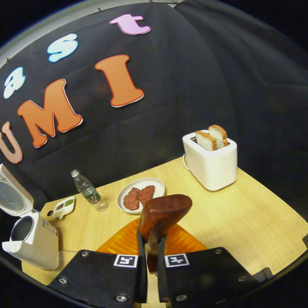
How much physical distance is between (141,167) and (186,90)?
1.686ft

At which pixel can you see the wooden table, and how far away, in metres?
[242,214], 0.283 metres

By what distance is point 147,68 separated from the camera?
522 mm

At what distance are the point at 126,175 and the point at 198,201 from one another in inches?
17.83

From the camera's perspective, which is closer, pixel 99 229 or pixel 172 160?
pixel 99 229

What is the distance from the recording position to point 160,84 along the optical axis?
569 millimetres

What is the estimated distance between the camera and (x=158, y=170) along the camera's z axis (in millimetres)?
669

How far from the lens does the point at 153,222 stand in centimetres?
8.0

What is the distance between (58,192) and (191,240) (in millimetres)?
911

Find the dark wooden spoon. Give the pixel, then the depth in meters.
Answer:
(165, 210), 0.077 meters

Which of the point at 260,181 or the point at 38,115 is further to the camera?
the point at 260,181

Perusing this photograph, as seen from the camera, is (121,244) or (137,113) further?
(137,113)

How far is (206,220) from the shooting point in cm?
32.1

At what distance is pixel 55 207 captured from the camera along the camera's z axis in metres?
0.591

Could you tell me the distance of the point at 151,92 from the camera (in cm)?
58.0

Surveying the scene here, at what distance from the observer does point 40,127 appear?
0.525 meters

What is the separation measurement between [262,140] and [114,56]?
0.853m

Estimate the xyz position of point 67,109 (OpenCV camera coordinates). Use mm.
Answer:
(-410, -245, 530)

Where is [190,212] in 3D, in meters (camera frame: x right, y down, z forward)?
(0.111, 0.199, 0.372)

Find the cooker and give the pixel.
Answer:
(33,235)
